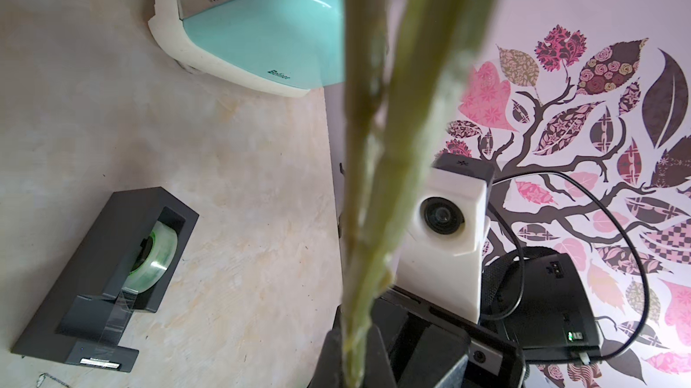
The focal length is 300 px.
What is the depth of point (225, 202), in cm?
36.8
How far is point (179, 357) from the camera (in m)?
0.291
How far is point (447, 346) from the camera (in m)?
0.135
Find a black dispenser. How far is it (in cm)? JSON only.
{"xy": [104, 283], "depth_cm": 19.0}
